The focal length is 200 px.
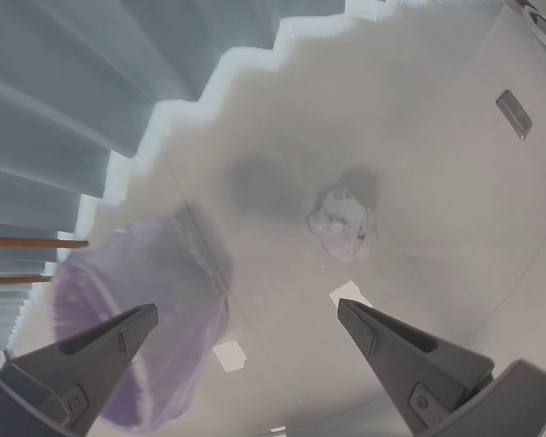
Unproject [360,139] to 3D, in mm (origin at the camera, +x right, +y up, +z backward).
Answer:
(164, 142, -335)

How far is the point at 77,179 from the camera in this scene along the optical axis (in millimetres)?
332

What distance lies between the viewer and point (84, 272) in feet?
0.459

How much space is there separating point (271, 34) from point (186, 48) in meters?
0.195

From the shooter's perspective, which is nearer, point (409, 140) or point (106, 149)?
point (409, 140)

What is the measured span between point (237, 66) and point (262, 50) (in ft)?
0.245

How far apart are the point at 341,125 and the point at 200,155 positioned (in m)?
0.301

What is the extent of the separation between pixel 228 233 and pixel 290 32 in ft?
1.718

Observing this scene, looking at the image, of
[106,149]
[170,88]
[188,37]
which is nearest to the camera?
[188,37]

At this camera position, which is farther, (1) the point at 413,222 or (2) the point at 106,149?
(2) the point at 106,149

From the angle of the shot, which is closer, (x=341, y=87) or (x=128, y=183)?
(x=341, y=87)

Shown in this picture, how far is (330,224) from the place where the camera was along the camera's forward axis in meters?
0.297

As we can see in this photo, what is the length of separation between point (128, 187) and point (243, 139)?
1.083 feet

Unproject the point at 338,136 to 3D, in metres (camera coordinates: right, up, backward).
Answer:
(0.124, 0.150, -0.343)

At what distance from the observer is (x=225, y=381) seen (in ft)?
1.087

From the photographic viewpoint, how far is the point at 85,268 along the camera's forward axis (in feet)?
0.469

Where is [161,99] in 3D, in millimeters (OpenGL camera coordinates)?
(-266, 292, -380)

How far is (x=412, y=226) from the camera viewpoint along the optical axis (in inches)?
11.90

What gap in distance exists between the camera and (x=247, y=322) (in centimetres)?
34.5

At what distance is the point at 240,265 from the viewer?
36.1cm

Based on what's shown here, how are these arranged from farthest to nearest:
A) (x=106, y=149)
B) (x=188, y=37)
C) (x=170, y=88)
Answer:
(x=106, y=149)
(x=170, y=88)
(x=188, y=37)

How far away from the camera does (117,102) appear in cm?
29.6

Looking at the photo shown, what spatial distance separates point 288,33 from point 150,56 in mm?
350
